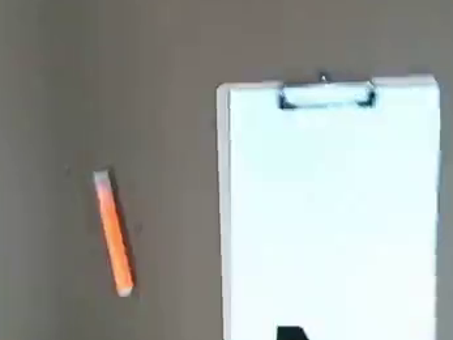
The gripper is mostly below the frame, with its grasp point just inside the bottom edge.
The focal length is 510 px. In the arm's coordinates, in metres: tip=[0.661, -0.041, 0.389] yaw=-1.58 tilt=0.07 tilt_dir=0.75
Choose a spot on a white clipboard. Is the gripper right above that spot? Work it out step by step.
White clipboard: pixel (330, 164)
Where the gripper would land: (171, 183)
Gap right in the image ~ 0.164 m
Gap up in the image ~ 0.020 m
Image right, in the arm's axes = (cos(yaw), sin(yaw)) = (cos(-1.58), sin(-1.58)) = (-0.009, -1.000)
Image up, in the arm's axes = (-sin(yaw), cos(yaw)) = (1.000, -0.009)
Move = gap right * image right + gap up * image up = 0.164 * (-0.009, -1.000) + 0.020 * (1.000, -0.009) = (0.019, -0.164) m
New position = tip + move = (0.661, -0.041) + (0.019, -0.164) = (0.680, -0.205) m
Distance to move = sqrt(0.019**2 + (-0.164)**2) = 0.165 m
Lined up (within 0.02 m)? 0.165 >= 0.02, so no
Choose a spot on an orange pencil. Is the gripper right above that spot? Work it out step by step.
Orange pencil: pixel (110, 216)
Where the gripper would land: (171, 183)
Gap right in the image ~ -0.064 m
Gap up in the image ~ -0.035 m
Image right, in the arm's axes = (cos(yaw), sin(yaw)) = (cos(-1.58), sin(-1.58)) = (-0.009, -1.000)
Image up, in the arm's axes = (-sin(yaw), cos(yaw)) = (1.000, -0.009)
Move = gap right * image right + gap up * image up = -0.064 * (-0.009, -1.000) + (-0.035) * (1.000, -0.009) = (-0.034, 0.064) m
New position = tip + move = (0.661, -0.041) + (-0.034, 0.064) = (0.627, 0.023) m
Distance to move = sqrt((-0.034)**2 + 0.064**2) = 0.072 m
Lined up (within 0.02 m)? 0.072 >= 0.02, so no
